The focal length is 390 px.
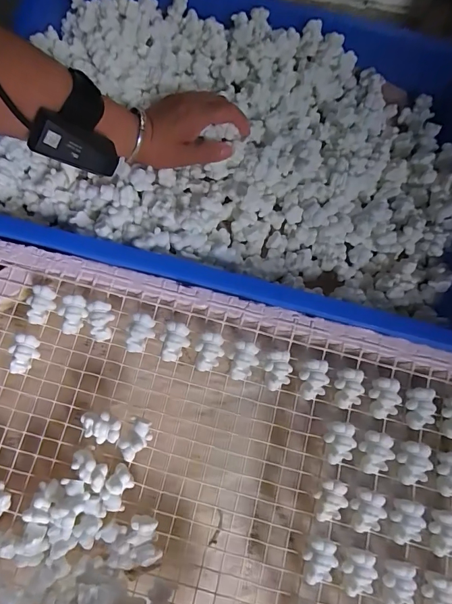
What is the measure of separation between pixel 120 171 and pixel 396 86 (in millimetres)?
358

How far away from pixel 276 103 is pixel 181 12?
0.164 metres

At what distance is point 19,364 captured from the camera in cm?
33.0

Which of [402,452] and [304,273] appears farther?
[304,273]

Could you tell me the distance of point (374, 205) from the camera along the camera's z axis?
0.444m

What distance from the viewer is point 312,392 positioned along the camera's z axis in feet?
1.183

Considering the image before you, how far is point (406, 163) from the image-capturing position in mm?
463

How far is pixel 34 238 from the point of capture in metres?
0.359

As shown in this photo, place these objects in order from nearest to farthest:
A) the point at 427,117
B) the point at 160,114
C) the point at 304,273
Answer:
the point at 160,114, the point at 304,273, the point at 427,117

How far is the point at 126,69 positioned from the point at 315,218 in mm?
280

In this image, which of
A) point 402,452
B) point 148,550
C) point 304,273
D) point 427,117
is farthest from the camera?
point 427,117

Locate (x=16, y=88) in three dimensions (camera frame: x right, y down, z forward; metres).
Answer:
(-0.163, -0.165, 0.286)

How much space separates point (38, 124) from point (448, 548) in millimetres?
469

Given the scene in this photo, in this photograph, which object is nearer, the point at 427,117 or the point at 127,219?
the point at 127,219

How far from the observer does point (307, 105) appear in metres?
0.491

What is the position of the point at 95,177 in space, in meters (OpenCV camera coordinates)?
(-0.147, -0.138, 0.419)

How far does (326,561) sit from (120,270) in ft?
0.997

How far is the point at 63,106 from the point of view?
31.2cm

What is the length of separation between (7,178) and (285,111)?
0.319 meters

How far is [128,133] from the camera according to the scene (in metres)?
0.386

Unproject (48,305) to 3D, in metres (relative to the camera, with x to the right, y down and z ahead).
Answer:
(-0.166, 0.003, 0.343)

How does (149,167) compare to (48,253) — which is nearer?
(48,253)

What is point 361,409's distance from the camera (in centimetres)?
37.0
